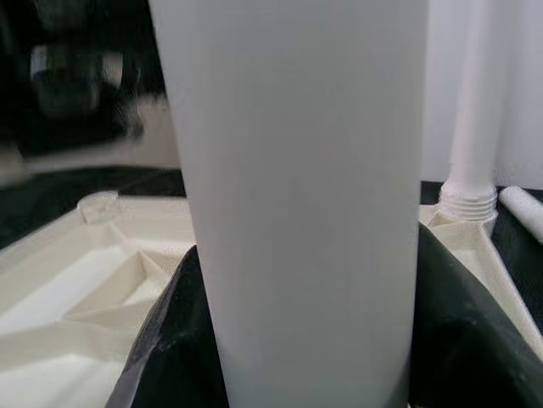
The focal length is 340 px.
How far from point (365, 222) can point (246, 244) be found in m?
0.019

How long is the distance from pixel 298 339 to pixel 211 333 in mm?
15

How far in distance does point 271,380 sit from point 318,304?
16 mm

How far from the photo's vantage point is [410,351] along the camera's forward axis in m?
0.060

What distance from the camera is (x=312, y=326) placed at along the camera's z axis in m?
0.055

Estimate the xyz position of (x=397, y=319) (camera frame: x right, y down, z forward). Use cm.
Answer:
(2.1, 2.0, 5.7)

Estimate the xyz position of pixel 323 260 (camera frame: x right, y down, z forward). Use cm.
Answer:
(0.8, 0.9, 5.3)

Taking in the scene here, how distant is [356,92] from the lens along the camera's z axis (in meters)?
0.055

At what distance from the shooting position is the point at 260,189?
0.053 meters

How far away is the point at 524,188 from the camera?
1.264 ft

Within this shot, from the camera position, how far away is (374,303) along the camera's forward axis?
0.055m

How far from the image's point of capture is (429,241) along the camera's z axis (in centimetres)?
6.9

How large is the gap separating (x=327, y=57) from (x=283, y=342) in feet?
0.150

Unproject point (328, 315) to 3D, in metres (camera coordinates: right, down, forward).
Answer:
(0.009, 0.018, 0.054)

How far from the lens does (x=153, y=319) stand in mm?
60

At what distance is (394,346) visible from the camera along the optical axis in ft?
0.190

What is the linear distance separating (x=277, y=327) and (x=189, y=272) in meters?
0.023
